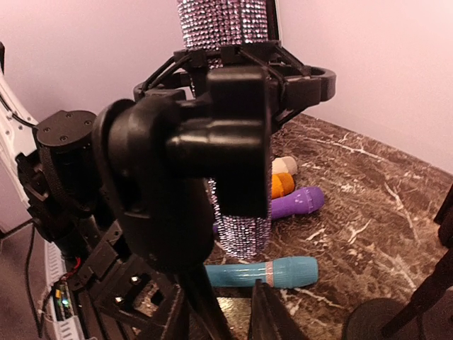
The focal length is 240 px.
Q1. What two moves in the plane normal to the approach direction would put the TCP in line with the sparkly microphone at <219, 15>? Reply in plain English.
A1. That's 1 mm left and 108 mm up.

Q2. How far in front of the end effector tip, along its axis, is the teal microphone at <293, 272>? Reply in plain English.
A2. 139 mm from the fingertips.

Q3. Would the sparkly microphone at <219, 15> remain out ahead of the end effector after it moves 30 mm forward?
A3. Yes.

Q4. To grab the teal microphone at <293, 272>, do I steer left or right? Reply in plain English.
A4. Hmm, right.

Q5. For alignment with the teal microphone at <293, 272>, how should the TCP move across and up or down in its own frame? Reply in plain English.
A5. Move the gripper 94 mm right and 154 mm down.

